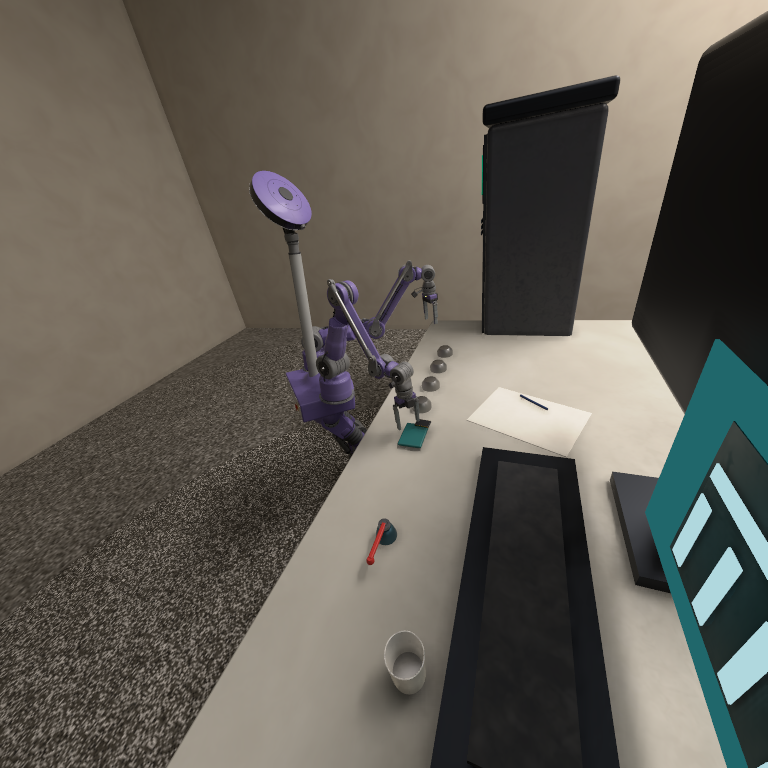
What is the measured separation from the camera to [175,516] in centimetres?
222.8

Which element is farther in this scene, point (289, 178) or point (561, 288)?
point (289, 178)

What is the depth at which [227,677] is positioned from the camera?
773 millimetres

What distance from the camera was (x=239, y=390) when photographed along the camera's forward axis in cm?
360.6

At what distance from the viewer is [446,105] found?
304.6cm

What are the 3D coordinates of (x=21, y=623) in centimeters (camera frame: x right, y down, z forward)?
(-190.1, 125.6, 175.4)

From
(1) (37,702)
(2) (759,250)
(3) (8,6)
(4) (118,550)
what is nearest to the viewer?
(2) (759,250)

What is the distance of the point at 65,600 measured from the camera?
72.01 inches

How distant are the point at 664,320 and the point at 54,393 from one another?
452.1cm

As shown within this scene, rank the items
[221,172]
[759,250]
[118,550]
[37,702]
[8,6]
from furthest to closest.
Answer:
[221,172]
[8,6]
[118,550]
[37,702]
[759,250]

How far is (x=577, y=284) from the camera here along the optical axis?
180.0cm

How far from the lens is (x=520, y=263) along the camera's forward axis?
1.837 m

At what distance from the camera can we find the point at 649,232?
303.3 cm

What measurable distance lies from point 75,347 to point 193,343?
1314 mm

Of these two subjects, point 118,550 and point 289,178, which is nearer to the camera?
point 118,550

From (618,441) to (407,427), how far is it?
0.779 m

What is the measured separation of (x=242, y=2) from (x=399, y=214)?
235.6 cm

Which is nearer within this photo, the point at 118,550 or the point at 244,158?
the point at 118,550

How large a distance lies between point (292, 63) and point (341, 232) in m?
1.562

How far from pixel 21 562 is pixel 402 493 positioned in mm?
2610

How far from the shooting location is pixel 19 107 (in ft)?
9.337

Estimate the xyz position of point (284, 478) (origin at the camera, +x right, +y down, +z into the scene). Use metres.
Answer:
(-0.710, 0.674, 2.386)

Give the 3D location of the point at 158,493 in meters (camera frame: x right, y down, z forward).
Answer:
(-1.642, 0.797, 2.436)
